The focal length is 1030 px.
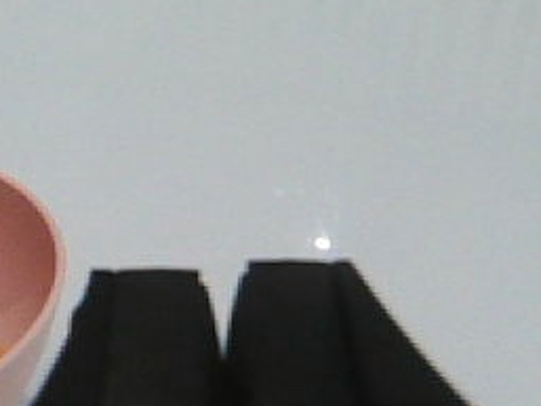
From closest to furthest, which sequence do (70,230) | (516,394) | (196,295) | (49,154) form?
(196,295)
(516,394)
(70,230)
(49,154)

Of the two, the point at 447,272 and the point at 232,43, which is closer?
the point at 447,272

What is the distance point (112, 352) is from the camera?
0.10 meters

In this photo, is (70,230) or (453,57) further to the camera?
(453,57)

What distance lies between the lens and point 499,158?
51.9 centimetres

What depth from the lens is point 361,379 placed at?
0.10 m

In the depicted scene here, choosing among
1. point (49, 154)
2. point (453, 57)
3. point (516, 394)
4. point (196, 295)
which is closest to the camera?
point (196, 295)

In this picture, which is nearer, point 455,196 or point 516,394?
point 516,394

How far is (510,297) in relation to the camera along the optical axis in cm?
42.9

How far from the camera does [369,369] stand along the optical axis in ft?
0.32

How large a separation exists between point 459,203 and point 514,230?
2.8 centimetres

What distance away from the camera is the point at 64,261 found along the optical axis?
1.076ft

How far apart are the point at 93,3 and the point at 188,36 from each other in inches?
2.84

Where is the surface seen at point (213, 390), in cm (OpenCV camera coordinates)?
(-0.5, 1.7, 9.8)

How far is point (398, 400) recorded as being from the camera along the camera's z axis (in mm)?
92

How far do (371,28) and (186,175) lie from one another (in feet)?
0.69

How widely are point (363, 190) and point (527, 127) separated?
117 mm

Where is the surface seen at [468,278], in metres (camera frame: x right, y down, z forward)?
(0.080, 0.030, 0.435)

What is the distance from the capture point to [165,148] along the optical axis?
0.49m

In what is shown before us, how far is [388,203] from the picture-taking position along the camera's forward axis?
0.48 meters

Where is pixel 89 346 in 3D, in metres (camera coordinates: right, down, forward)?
(-0.017, 0.014, 0.101)

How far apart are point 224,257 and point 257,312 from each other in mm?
321

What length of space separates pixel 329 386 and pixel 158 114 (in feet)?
1.41
